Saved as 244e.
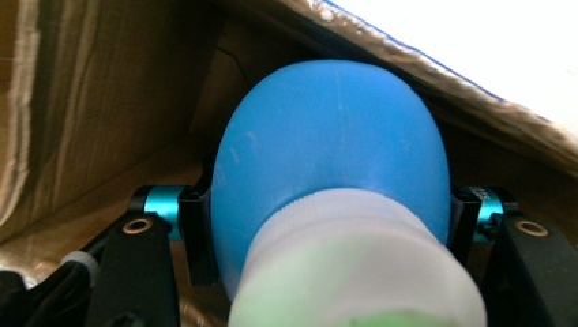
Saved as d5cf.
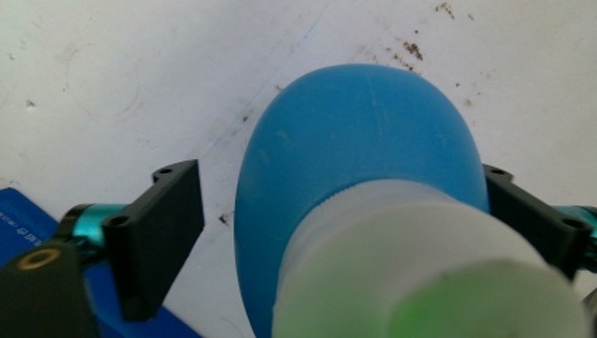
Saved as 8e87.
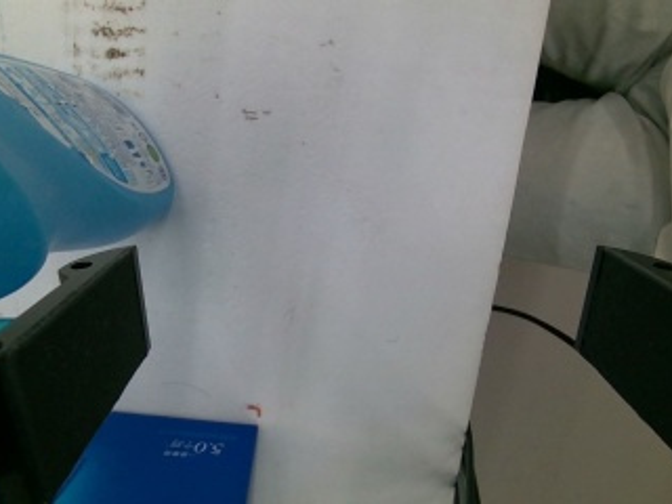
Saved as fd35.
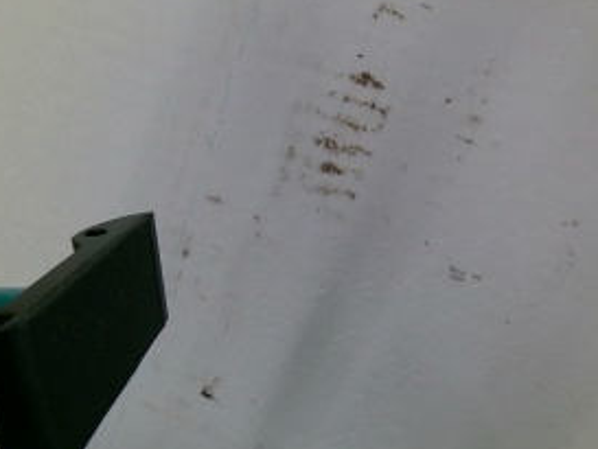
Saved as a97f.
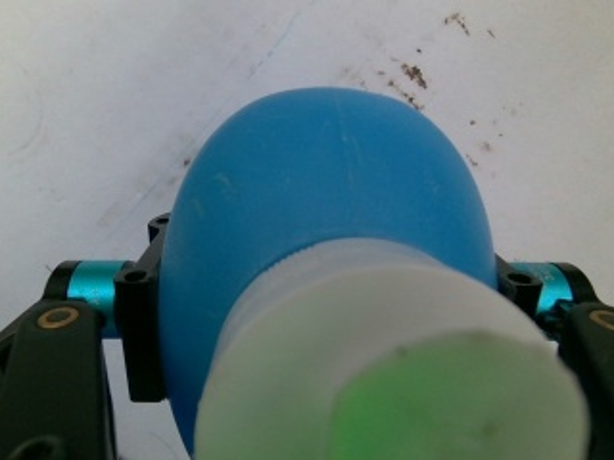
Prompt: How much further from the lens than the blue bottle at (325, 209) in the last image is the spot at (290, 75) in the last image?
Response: 4.9 inches.

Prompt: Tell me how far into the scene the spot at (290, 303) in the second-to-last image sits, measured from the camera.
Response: 9.6 inches.

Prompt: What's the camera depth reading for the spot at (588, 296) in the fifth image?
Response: 4.4 inches.

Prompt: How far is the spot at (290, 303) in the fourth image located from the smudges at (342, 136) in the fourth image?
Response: 3.5 inches.

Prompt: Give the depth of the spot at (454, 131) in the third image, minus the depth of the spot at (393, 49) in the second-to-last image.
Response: 1.9 inches.

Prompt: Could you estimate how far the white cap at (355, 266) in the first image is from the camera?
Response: 2.2 inches.

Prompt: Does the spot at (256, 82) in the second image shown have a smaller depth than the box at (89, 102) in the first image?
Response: No.

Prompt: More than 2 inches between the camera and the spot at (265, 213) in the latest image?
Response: Yes.

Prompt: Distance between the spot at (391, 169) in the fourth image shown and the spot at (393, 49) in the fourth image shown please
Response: 2.3 inches.

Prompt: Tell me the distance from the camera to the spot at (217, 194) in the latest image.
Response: 3.6 inches.

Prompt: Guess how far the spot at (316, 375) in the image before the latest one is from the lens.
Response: 9.7 inches.

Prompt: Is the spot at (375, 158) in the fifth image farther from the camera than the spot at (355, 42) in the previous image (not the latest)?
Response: No.

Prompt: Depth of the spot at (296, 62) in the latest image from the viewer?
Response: 8.3 inches.

